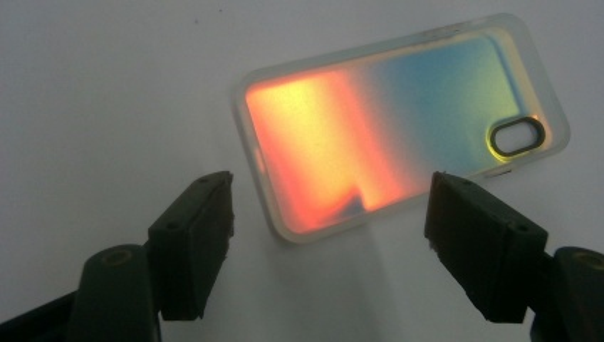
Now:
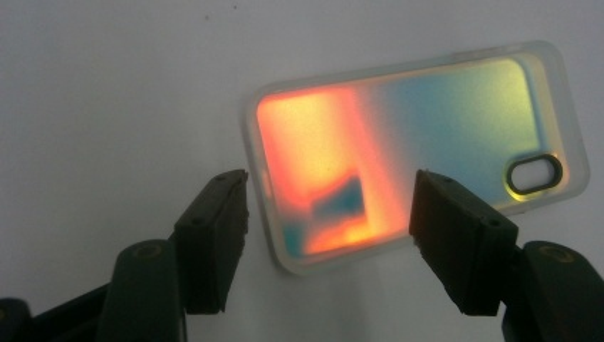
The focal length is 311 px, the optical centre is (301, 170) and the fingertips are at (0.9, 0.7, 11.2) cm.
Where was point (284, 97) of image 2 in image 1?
[272, 85]
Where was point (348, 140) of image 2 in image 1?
[334, 117]
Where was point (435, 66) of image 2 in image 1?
[408, 45]
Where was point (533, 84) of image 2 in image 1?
[504, 55]
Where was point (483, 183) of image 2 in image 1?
[467, 149]
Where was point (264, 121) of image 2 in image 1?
[253, 105]
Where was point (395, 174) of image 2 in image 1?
[382, 146]
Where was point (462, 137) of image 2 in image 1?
[442, 108]
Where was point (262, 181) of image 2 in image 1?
[255, 159]
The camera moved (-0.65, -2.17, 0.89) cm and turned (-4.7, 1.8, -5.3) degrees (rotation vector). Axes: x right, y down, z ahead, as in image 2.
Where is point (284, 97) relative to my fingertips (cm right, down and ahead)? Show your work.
In image 1: (272, 85)
Lens distortion: small
Without the rotation = (272, 85) rotated by (4.7, -1.8, 5.3) degrees = (271, 54)
Shift in y = 54 - 97 = -43 px
Pixels from centre = 54 - 170 = -116 px
Depth = (focal length * move down - pixels from centre * move ahead) / shift = (311 * (-2.17) - (-116) * 0.89) / (-43) = (-674.87 - (-103.24)) / (-43) = -571.63 / (-43) = 13.3 cm
Right of the camera = (x - centre x) * depth / focal length = (284 - 301) * 13.3 / 311 = -0.7 cm
Down from the camera = (y - centre y) * depth / focal length = (97 - 170) * 13.3 / 311 = -3.1 cm
Offset = (right, down, depth) - fingertips = (-0.7, -3.1, 13.3) - (0.9, 0.7, 11.2) = (-1.6, -3.8, 2.1) cm
Would closing now pinch that exact spot? no
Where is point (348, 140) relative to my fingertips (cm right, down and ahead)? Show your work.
In image 1: (334, 117)
Lens distortion: small
Without the rotation = (334, 117) rotated by (4.7, -1.8, 5.3) degrees = (331, 93)
Shift in y = 93 - 140 = -47 px
Pixels from centre = 93 - 170 = -77 px
Depth = (focal length * move down - pixels from centre * move ahead) / shift = (311 * (-2.17) - (-77) * 0.89) / (-47) = (-674.87 - (-68.53)) / (-47) = -606.34 / (-47) = 12.9 cm
Right of the camera = (x - centre x) * depth / focal length = (348 - 301) * 12.9 / 311 = 1.9 cm
Down from the camera = (y - centre y) * depth / focal length = (140 - 170) * 12.9 / 311 = -1.2 cm
Offset = (right, down, depth) - fingertips = (1.9, -1.2, 12.9) - (0.9, 0.7, 11.2) = (1.0, -1.9, 1.7) cm
Would closing now pinch that exact spot? no
